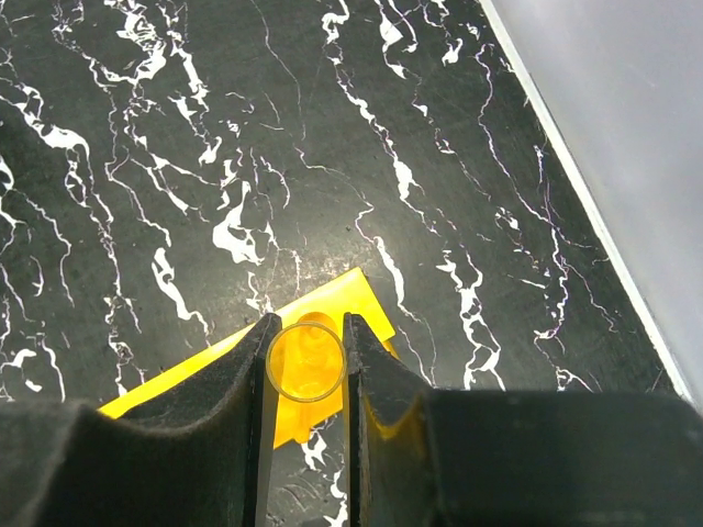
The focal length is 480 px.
Point [487, 138] sits 0.347 metres from the camera.
The camera is separated from point [90, 57] by 0.332 metres.
Looking through the camera, point [403, 237] is about 0.335 metres away.
The straight-line distance between point [626, 130] and point [570, 291] is 0.114 metres.
Point [14, 120] sits 0.323 metres from the camera.
The distance between the lens and point [626, 130] is 0.321 metres.
